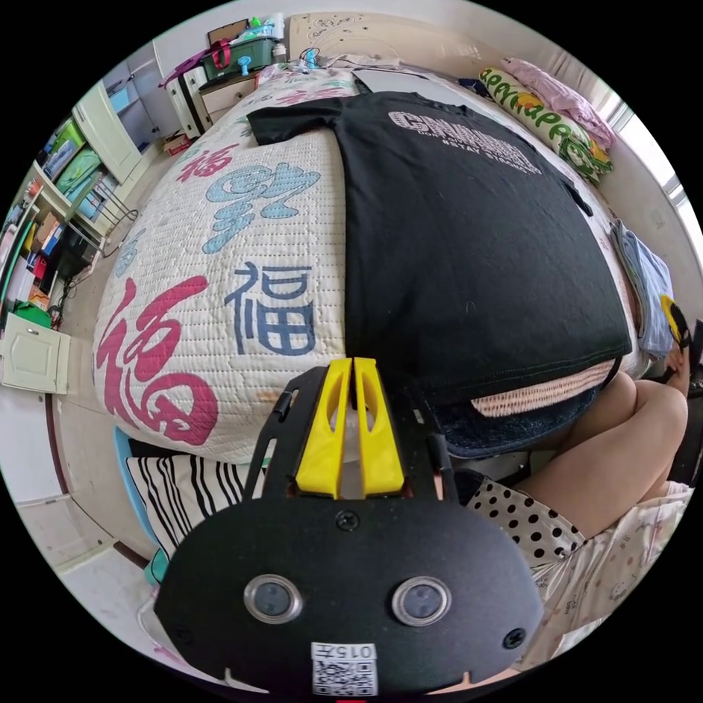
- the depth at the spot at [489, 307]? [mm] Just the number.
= 180
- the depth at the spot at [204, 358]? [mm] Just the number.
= 166
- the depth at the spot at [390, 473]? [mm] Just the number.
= 62
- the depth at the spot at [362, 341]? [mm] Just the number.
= 182
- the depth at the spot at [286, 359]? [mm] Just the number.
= 177
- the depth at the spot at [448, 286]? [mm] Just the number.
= 183
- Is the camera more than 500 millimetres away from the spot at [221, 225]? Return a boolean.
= False
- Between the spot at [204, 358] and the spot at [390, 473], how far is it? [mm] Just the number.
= 184
